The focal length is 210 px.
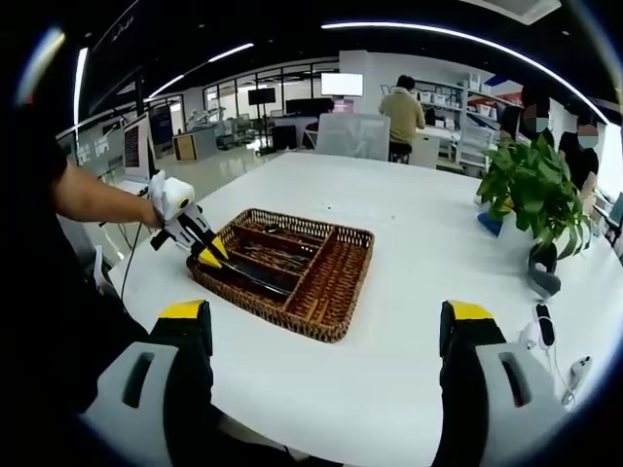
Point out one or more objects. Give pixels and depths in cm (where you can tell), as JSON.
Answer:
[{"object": "knife", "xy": [251, 273], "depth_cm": 37.2}, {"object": "basket", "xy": [357, 237], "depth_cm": 47.2}, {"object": "potted plant", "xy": [531, 184]}]

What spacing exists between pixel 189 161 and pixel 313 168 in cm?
492.4

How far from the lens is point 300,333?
0.295m

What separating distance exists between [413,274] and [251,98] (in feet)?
15.528

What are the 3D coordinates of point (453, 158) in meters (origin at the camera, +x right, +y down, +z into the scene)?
(1.735, -0.775, 2.258)

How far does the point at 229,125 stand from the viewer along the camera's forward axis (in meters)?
4.908

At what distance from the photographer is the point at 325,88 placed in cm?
271.5

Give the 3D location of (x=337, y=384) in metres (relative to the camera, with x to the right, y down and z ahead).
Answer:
(0.021, 0.241, 0.219)

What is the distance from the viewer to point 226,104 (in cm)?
530.5

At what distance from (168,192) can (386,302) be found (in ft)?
1.422

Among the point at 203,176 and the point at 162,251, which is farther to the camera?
the point at 203,176

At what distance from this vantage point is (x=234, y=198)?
728 mm

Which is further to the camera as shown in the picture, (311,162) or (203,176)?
(203,176)

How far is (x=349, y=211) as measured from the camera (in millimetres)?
628

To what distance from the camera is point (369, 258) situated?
0.407 meters

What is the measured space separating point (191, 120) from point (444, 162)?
240.67 inches

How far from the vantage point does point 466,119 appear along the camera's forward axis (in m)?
3.527
